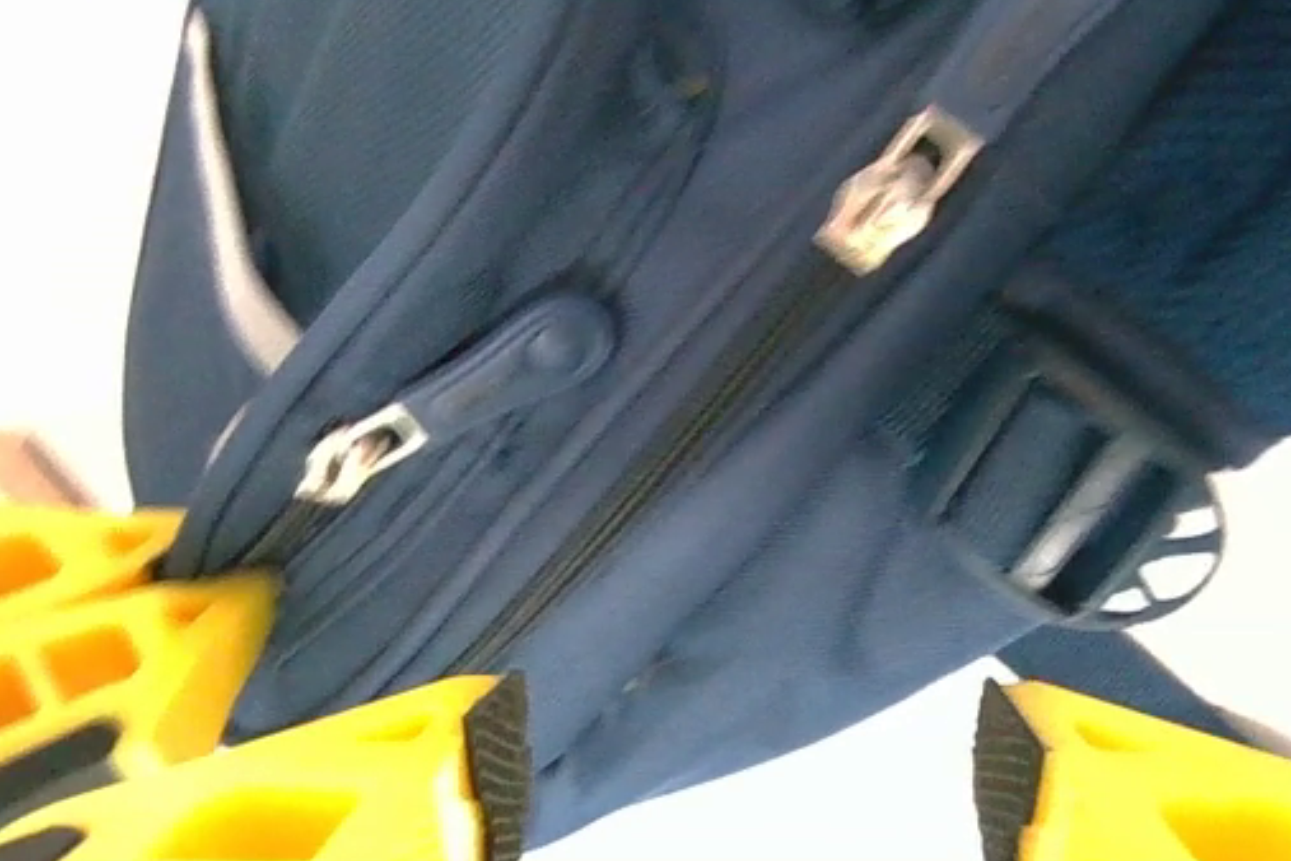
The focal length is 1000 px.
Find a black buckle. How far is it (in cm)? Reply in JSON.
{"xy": [1114, 508], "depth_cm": 13.6}
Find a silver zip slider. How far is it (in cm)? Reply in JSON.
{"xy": [887, 202], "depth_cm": 13.0}
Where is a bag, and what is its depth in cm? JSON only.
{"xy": [711, 350], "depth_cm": 14.2}
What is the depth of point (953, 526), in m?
0.15
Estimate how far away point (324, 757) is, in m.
0.07
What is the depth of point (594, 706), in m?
0.17
